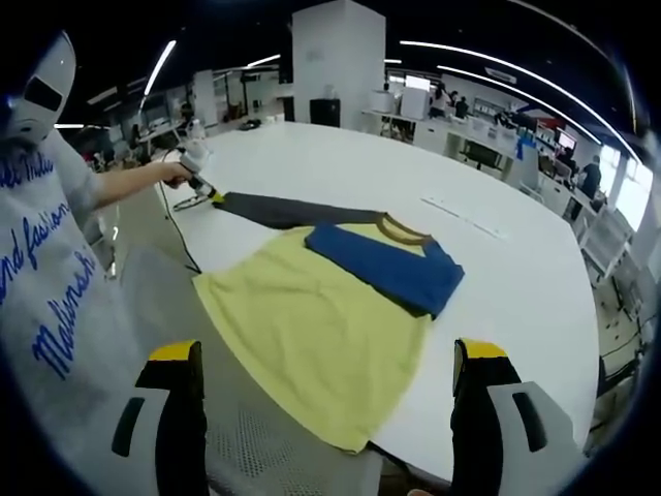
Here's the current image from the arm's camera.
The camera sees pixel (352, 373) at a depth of 25 cm.
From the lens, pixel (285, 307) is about 33 cm away.
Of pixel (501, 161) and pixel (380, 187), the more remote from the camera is pixel (501, 161).
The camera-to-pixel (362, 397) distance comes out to 22 cm.
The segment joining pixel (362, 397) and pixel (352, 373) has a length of 4 cm.
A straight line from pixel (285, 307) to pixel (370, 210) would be 33 cm long.
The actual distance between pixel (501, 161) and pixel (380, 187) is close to 296 cm.
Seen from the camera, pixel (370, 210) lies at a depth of 53 cm.
